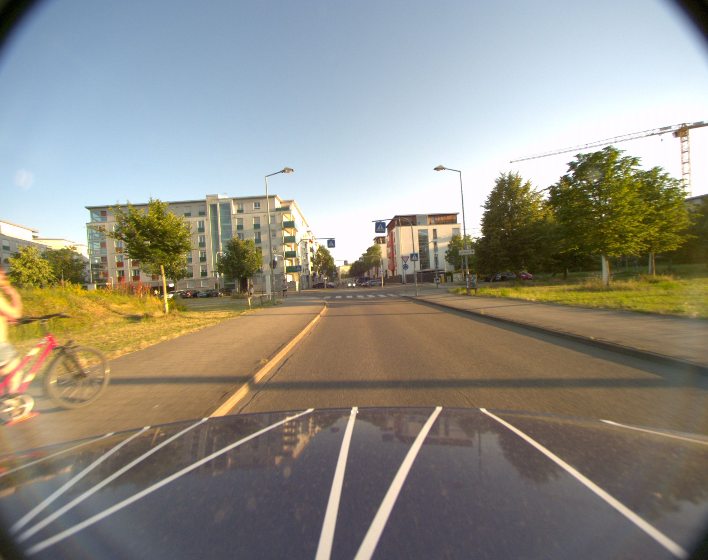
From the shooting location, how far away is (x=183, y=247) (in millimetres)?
10878

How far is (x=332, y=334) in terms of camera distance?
7842 mm

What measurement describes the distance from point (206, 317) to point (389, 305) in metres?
9.99

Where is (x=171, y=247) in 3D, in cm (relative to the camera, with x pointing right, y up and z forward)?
(-772, 147, 1042)

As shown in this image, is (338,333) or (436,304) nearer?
(338,333)

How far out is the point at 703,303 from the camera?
27.6ft

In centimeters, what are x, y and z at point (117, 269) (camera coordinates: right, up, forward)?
(-4543, 258, 4747)

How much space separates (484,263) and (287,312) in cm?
2033

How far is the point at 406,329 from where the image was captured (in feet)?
26.2

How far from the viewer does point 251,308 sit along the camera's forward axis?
619 inches

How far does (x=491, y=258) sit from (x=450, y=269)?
31828 millimetres

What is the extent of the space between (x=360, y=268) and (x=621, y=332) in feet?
235

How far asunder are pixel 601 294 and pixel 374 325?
1305 cm

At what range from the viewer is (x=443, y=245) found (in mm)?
54556

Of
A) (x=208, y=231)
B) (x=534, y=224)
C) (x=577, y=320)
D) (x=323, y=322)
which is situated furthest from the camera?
(x=208, y=231)

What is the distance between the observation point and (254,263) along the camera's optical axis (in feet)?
131

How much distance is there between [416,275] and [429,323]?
39.7 m

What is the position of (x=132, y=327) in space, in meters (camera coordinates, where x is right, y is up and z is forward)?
(-8.59, -1.72, 9.57)

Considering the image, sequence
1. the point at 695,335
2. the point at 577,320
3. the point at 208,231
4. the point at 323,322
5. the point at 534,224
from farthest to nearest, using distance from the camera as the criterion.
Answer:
the point at 208,231 → the point at 534,224 → the point at 323,322 → the point at 577,320 → the point at 695,335

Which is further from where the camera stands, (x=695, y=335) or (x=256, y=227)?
(x=256, y=227)

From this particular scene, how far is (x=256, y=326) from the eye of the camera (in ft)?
29.7

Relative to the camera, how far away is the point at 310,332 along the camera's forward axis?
8251 mm

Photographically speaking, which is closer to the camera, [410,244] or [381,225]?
[381,225]
